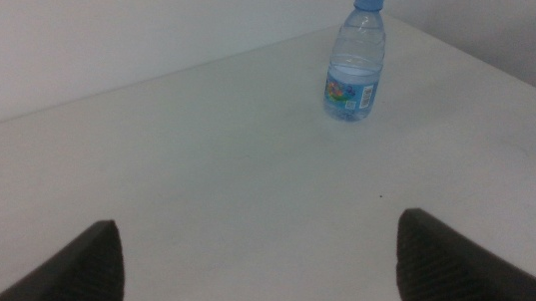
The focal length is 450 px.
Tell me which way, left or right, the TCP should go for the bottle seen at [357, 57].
Pretty sure it's right.
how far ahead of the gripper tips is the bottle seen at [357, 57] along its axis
That'd be 16.8 inches.
